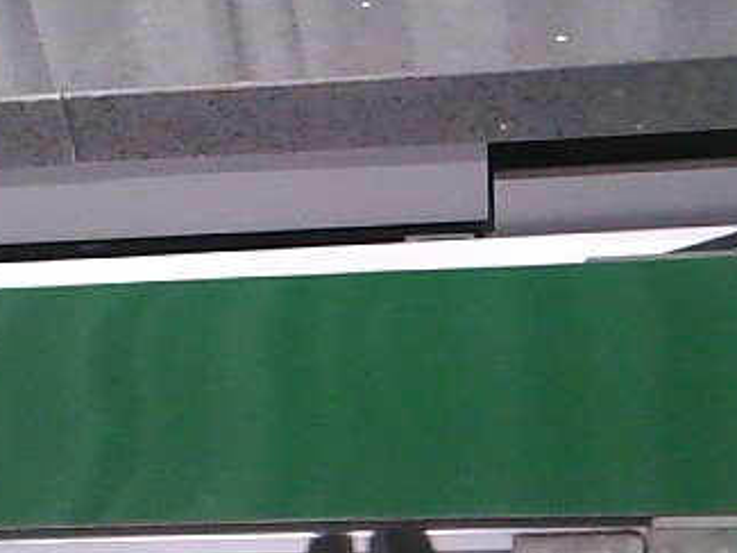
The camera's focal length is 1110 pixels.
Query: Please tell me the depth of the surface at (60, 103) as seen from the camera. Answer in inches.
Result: 23.3 in
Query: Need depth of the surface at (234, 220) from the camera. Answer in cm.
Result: 63.1 cm
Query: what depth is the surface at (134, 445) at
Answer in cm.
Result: 33.9 cm
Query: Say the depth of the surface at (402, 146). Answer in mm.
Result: 593 mm
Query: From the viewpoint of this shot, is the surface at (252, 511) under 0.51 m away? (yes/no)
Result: yes
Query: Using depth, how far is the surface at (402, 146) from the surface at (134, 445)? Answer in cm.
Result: 29.5 cm
